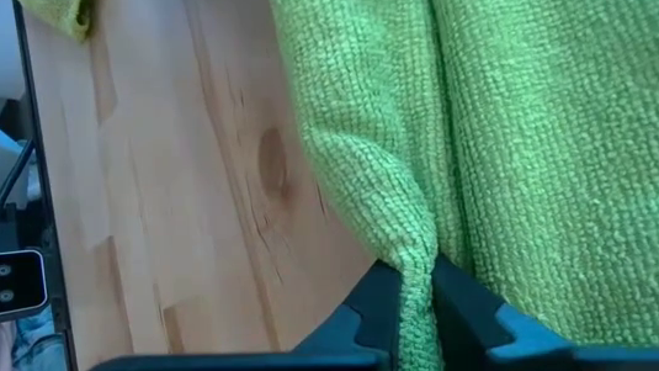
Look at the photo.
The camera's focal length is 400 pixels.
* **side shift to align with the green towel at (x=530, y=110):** Right 3.0 centimetres.
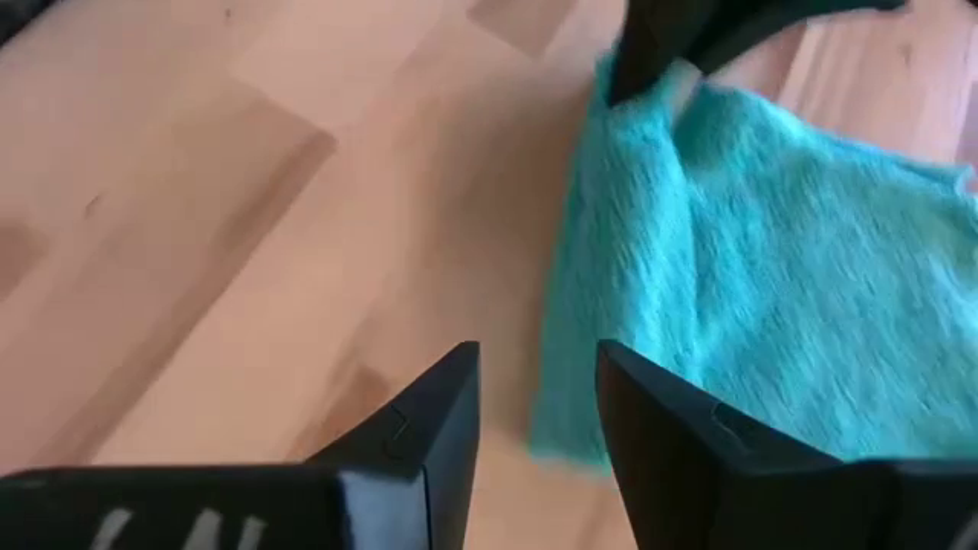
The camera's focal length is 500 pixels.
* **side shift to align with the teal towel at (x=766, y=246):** Right 9.5 centimetres.
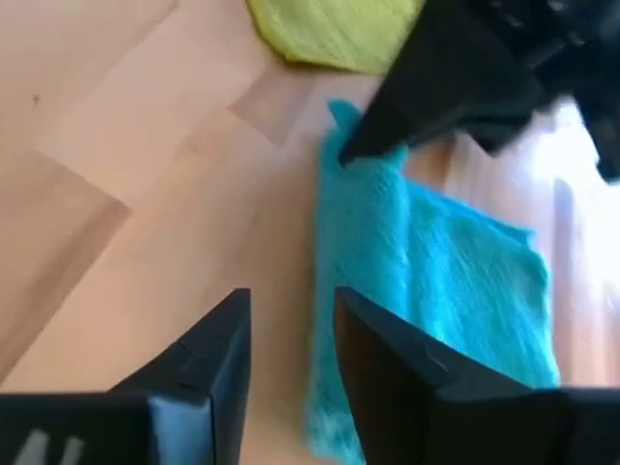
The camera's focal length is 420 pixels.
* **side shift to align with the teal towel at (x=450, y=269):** Right 8.6 centimetres.
